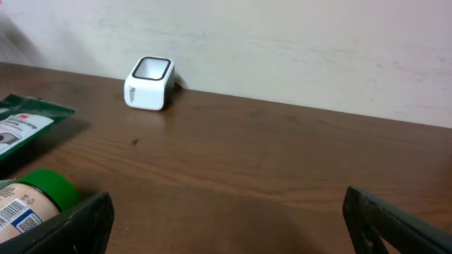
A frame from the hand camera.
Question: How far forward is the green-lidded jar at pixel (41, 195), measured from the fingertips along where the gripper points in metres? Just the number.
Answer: 0.097

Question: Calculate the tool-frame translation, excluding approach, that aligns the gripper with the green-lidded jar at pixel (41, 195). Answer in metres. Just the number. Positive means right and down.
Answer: [-0.175, 0.079]

